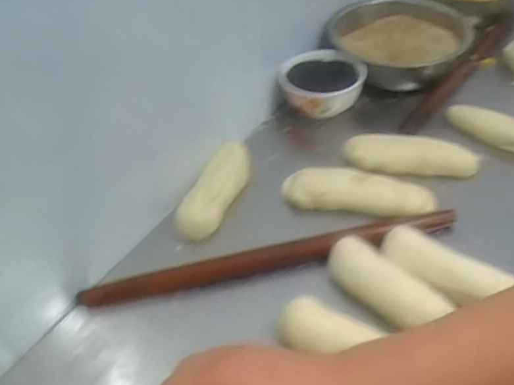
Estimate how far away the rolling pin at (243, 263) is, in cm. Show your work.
Endpoints: (76, 303), (456, 215)
Actual size ≈ 39.9 cm
Size in pixels = √((456 − 76)² + (303 − 215)²) = 390 px
Focal length ≈ 530 px
Distance = focal length × actual size ÷ size in pixels = 530 × 39.9 ÷ 390 = 54.2 cm
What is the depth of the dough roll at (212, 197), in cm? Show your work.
Endpoints: (245, 145), (184, 238)
Actual size ≈ 12.9 cm
Size in pixels = √((245 − 184)² + (238 − 145)²) = 111 px
Distance = focal length × actual size ÷ size in pixels = 530 × 12.9 ÷ 111 = 61.6 cm
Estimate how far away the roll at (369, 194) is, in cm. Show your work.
Endpoints: (281, 186), (437, 200)
Actual size ≈ 17.9 cm
Size in pixels = √((437 − 281)² + (200 − 186)²) = 157 px
Distance = focal length × actual size ÷ size in pixels = 530 × 17.9 ÷ 157 = 60.4 cm
